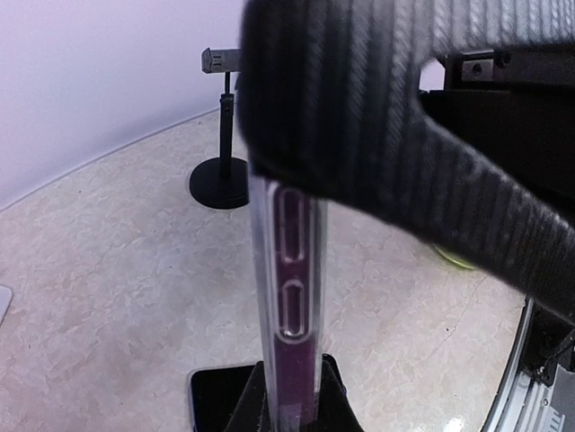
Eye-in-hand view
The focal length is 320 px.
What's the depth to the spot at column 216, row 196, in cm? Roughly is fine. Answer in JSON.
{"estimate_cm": 46}
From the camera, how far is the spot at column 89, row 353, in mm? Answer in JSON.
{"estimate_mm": 274}
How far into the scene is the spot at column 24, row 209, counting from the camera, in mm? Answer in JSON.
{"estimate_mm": 393}
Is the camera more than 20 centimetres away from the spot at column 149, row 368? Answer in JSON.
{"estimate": true}
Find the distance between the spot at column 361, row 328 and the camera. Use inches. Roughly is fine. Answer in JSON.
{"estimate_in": 14}
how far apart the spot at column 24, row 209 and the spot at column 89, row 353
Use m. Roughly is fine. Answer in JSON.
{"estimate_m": 0.29}
